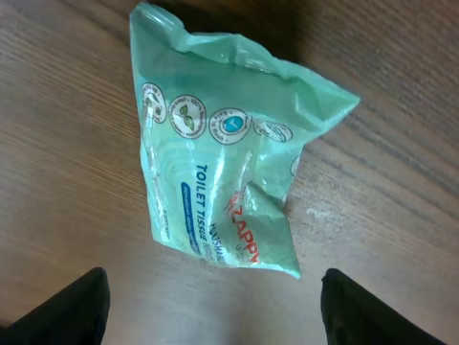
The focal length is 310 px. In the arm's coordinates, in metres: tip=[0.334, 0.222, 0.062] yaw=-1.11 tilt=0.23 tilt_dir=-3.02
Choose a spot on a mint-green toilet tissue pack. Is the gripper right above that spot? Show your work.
Mint-green toilet tissue pack: pixel (219, 157)
Where the gripper would land: (218, 209)
Error right in the image ≈ 0.000 m
Error up in the image ≈ 0.023 m
Image right, in the arm's axes = (cos(yaw), sin(yaw)) = (cos(-1.11), sin(-1.11)) = (0.445, -0.896)
Image up, in the arm's axes = (-sin(yaw), cos(yaw)) = (0.896, 0.445)
Move = error right × image right + error up × image up = 0.000 × (0.445, -0.896) + 0.023 × (0.896, 0.445) = (0.021, 0.010) m
Goal = tip + move = (0.334, 0.222) + (0.021, 0.010) = (0.355, 0.232) m
Length of the move = √(0.021² + 0.010²) = 0.023 m
Lined up (within 0.02 m)? 0.023 ≥ 0.02, so no
